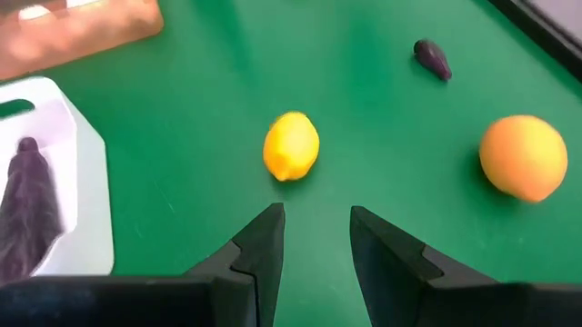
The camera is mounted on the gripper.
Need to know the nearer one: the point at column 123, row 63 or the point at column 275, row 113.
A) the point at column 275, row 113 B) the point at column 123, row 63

A

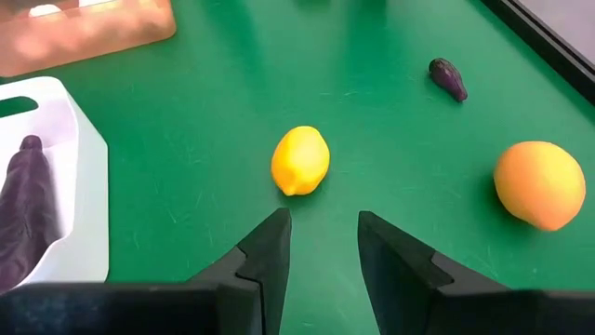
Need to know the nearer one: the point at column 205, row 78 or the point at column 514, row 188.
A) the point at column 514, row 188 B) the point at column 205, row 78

A

